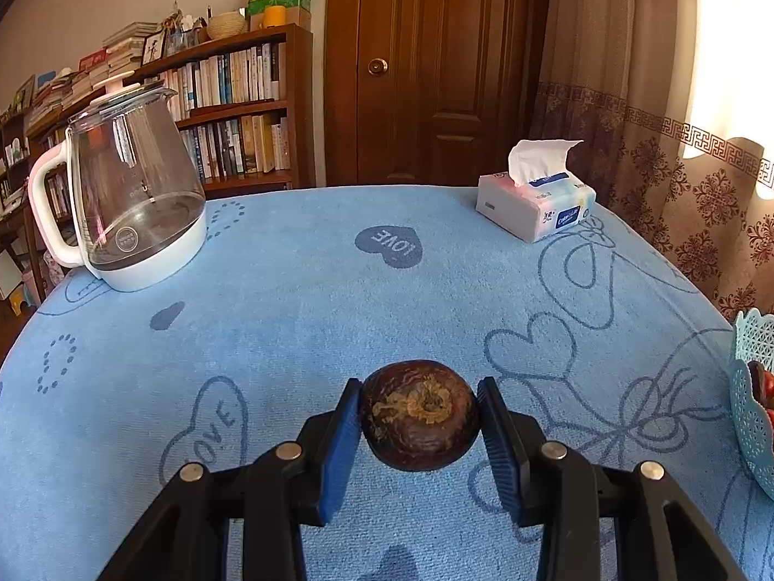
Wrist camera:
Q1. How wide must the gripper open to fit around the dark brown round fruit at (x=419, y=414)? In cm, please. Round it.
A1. Around 4 centimetres, I'd say.

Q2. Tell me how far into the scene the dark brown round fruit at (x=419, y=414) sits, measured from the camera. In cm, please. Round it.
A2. It's about 10 centimetres away.

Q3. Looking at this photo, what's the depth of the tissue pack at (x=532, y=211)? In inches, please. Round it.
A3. Roughly 13 inches.

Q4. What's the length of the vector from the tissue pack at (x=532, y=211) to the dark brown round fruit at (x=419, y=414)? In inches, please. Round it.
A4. My estimate is 11 inches.

